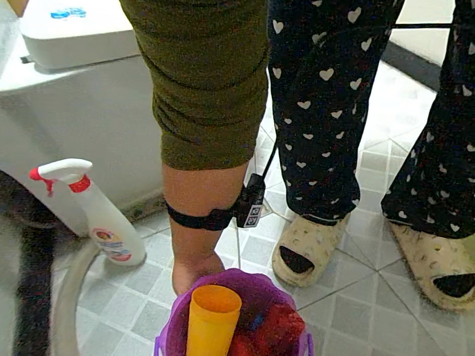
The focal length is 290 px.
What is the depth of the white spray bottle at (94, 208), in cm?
55.6
